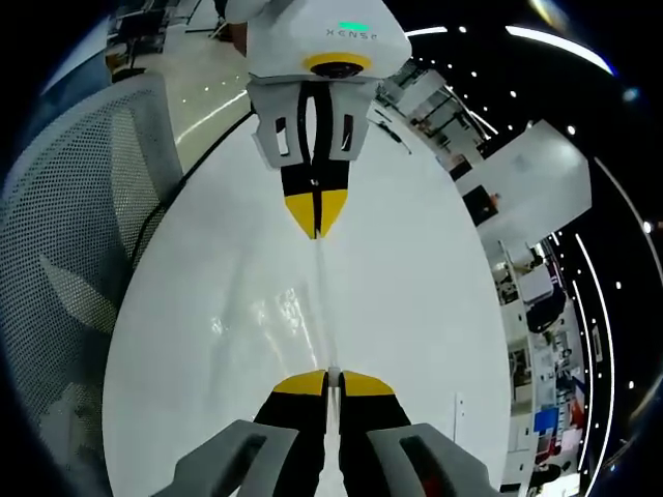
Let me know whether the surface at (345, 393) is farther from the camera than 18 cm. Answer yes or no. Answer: no
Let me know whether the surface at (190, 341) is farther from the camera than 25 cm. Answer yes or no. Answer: no
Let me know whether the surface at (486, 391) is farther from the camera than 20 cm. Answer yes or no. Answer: yes
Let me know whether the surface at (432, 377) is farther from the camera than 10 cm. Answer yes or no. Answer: yes
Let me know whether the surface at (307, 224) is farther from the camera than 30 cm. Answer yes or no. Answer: no
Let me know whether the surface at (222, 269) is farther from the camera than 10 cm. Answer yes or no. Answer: yes
